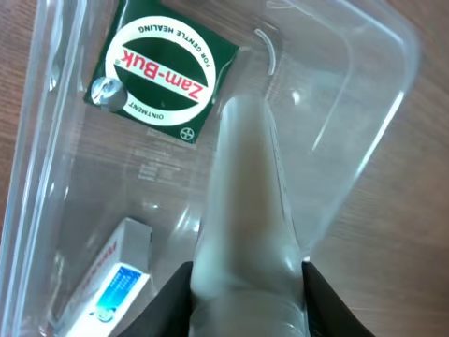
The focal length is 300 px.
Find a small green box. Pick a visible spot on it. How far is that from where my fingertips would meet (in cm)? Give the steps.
Where the fingertips would meet: at (247, 276), depth ≈ 9.5 cm
Small green box: at (167, 56), depth ≈ 15.7 cm
Forward = object depth - fingertip depth = 15.7 - 9.5 = 6.2 cm
Right of the fingertips ≈ -4.2 cm
Down from the fingertips ≈ -9.2 cm
Total distance = √(forward² + right² + down²) = √(6.2² + (-4.2)² + (-9.2)²) = 11.9 cm
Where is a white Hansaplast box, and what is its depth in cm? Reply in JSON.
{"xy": [117, 275], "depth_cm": 18.2}
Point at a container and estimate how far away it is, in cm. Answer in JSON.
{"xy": [327, 59], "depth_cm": 22.3}
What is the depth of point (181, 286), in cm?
7.5
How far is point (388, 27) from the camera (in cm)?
22.7
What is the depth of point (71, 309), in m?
0.215
